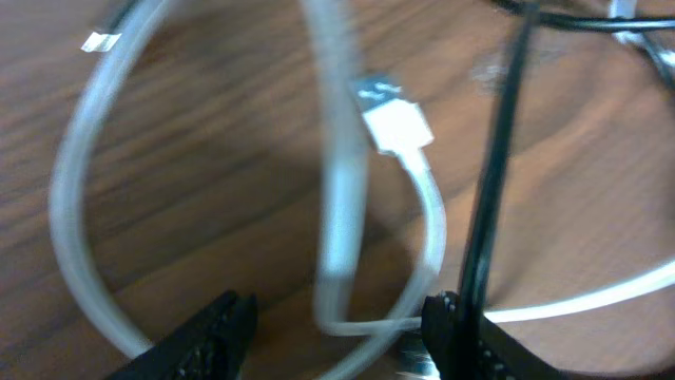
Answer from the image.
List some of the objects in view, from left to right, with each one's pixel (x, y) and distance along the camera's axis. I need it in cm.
white USB cable: [397, 126]; 11.1 cm
white USB cable: [398, 127]; 11.1 cm
black cable: [471, 255]; 10.7 cm
black cable: [554, 20]; 12.6 cm

